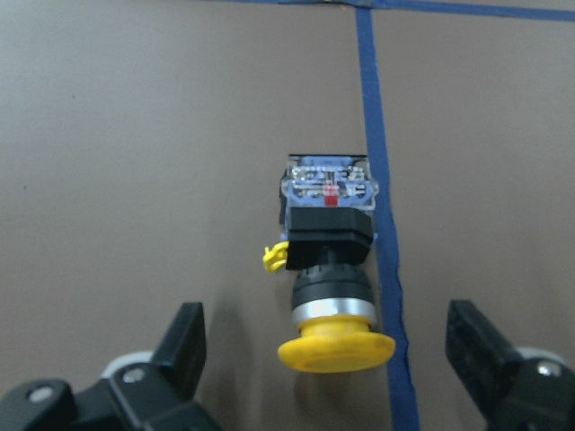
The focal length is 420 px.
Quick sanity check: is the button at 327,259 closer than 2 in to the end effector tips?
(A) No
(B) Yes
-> (B)
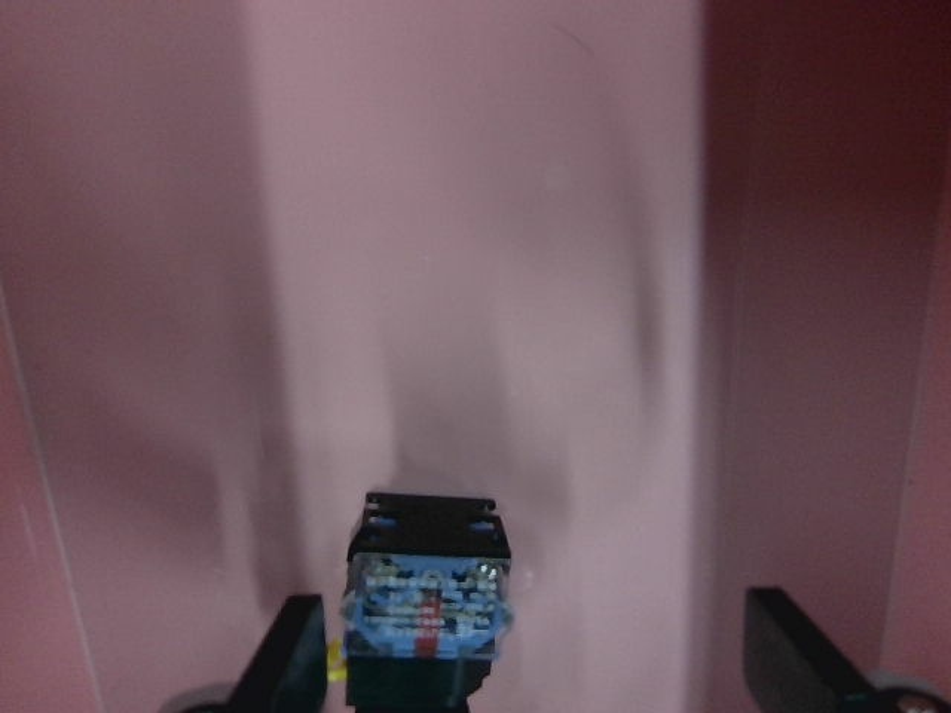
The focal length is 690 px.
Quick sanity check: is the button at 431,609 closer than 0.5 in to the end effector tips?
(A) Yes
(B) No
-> (B)
